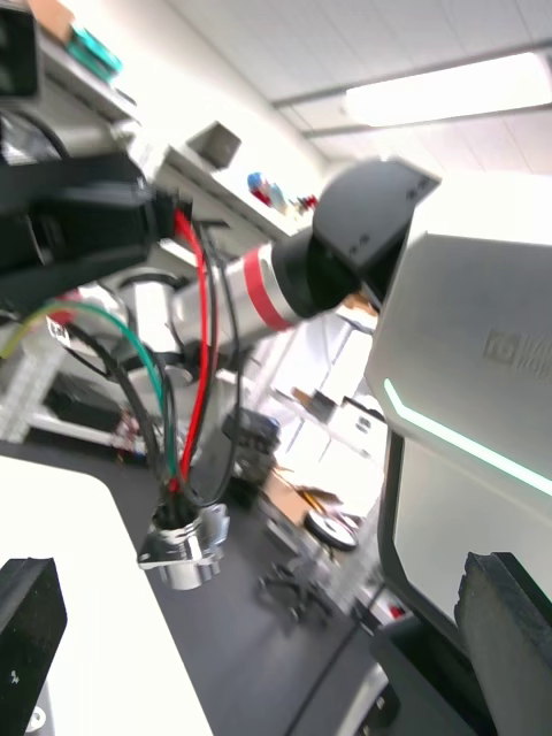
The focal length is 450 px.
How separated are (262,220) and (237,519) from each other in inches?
76.50

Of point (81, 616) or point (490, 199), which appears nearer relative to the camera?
point (490, 199)

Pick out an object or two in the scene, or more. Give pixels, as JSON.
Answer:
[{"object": "socket", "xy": [184, 551]}]

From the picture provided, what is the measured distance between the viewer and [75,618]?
585mm

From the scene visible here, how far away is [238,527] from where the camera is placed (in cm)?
273.6

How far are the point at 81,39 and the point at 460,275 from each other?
2356 mm

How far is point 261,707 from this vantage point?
1579 millimetres

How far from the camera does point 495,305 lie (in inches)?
9.20

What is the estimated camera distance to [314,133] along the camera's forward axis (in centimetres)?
342.3

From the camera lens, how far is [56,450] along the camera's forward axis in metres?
2.341

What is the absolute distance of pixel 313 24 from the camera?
7.849 feet

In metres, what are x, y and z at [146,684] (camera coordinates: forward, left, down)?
(0.546, 0.153, 0.390)

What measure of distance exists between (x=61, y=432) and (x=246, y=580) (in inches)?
49.51

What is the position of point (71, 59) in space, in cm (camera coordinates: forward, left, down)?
(199.2, 89.4, -137.4)

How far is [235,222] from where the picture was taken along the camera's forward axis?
3.114 metres

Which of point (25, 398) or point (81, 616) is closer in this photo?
point (81, 616)

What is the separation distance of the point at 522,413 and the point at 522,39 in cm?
256.9

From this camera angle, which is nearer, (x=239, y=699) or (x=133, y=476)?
(x=239, y=699)
